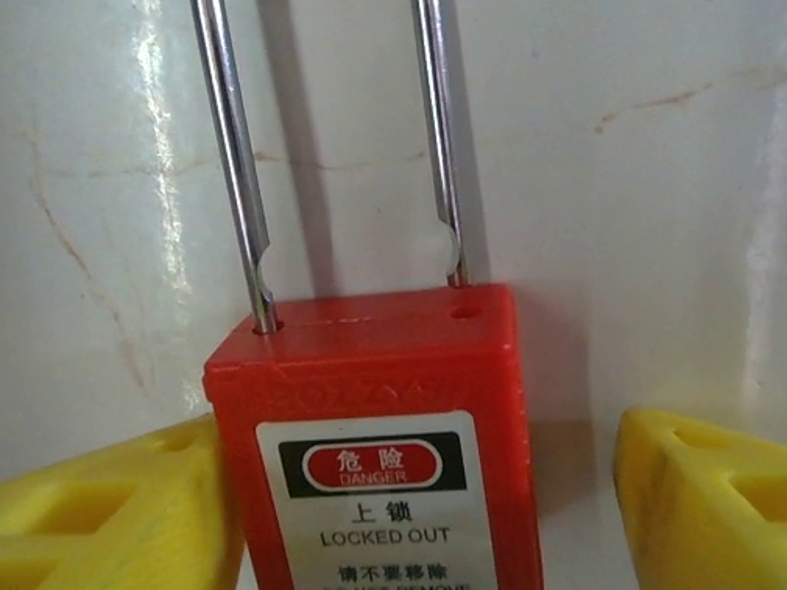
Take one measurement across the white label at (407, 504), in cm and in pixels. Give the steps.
Physical span ≈ 2.7 cm
Opposite edges: (278, 513), (483, 499)
Apparent span = sqrt((483 - 278)^2 + (513 - 499)^2) = 205 px
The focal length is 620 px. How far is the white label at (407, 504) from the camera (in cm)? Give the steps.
Depth = focal length * physical span / apparent span = 620 * 2.7 / 205 = 8.2 cm
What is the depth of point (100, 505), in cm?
7.3
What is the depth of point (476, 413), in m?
0.072
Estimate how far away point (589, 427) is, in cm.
9.3
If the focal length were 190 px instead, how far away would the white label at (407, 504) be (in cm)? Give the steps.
Depth = focal length * physical span / apparent span = 190 * 2.7 / 205 = 2.5 cm
